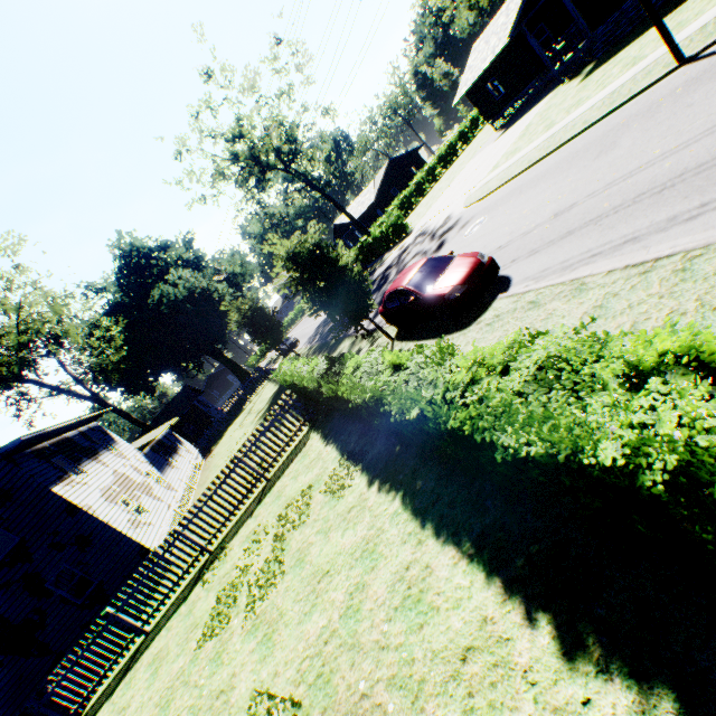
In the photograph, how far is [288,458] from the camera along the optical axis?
13609mm

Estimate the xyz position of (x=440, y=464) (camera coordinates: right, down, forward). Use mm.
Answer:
(1443, 1875, 6281)

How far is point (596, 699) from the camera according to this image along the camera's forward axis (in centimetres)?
280

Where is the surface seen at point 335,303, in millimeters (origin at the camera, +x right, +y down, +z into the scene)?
(-734, -1737, 11461)

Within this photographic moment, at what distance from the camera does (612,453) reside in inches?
87.5

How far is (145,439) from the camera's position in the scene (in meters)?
28.3

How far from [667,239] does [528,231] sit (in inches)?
201

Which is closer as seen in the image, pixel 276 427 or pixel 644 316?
pixel 644 316

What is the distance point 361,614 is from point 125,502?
1777 cm

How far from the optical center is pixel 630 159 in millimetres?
8617

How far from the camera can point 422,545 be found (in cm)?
531

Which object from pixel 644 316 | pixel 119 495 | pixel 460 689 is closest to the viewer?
pixel 460 689

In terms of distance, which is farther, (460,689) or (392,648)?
(392,648)

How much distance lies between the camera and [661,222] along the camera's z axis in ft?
20.2

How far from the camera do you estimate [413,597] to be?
479 cm

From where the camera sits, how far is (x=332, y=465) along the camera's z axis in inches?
388

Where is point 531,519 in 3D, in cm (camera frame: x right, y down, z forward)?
(207, 192, 425)

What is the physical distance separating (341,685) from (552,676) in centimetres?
294

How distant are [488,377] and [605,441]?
164 centimetres

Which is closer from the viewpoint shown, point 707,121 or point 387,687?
point 387,687

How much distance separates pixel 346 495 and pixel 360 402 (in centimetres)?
277

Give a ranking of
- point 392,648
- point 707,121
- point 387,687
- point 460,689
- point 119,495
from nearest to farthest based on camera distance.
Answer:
point 460,689
point 387,687
point 392,648
point 707,121
point 119,495

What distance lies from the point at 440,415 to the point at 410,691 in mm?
3064
